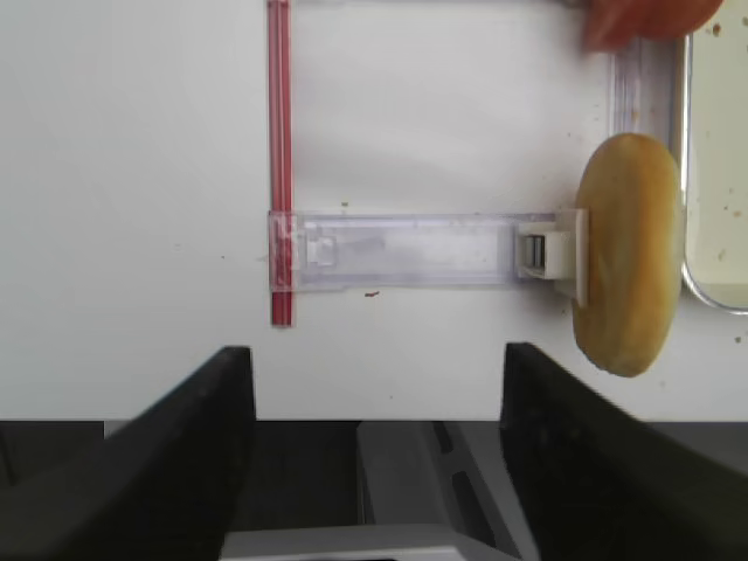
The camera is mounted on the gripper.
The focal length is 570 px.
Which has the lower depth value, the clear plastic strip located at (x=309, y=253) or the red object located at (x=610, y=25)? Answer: the red object
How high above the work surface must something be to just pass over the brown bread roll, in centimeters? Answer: 10 cm
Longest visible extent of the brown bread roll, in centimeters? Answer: 9 cm
